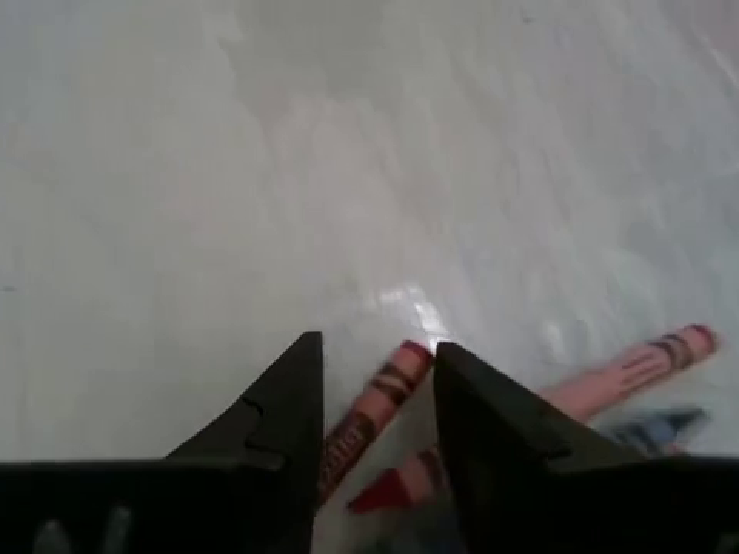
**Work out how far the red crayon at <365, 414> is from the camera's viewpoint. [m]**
around 0.102 meters

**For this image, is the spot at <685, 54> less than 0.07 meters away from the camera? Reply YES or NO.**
NO

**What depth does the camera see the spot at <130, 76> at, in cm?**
around 12.8 centimeters

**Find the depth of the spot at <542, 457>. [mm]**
around 62 millimeters

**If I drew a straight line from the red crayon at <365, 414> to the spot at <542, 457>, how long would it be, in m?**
around 0.046 meters

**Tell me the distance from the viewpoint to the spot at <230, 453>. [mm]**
around 59 millimeters

